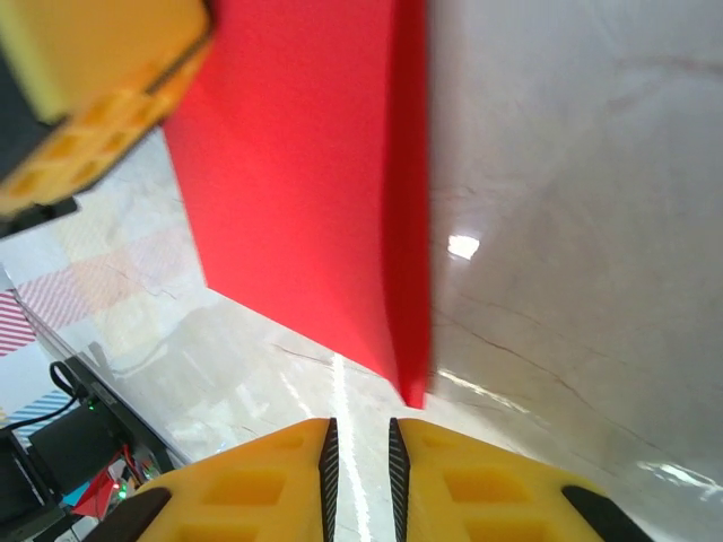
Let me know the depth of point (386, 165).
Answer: Approx. 82mm
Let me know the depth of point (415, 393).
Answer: Approx. 106mm
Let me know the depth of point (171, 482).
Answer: Approx. 64mm
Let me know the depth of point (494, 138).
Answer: Approx. 67mm
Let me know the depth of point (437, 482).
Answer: Approx. 65mm
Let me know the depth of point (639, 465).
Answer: Approx. 75mm
